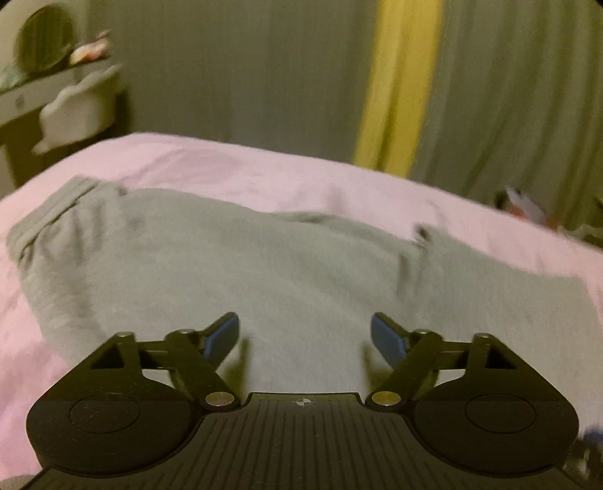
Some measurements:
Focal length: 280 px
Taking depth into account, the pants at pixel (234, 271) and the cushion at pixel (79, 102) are 1400 mm apart.
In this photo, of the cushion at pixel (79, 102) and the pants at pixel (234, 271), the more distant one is the cushion.
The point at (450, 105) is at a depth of 925 mm.
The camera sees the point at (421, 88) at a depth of 920 mm.
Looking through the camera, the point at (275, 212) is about 339 mm away.
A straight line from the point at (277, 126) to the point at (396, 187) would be 900 mm long.
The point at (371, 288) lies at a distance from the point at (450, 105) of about 1073 mm.
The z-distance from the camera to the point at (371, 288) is 242 mm.
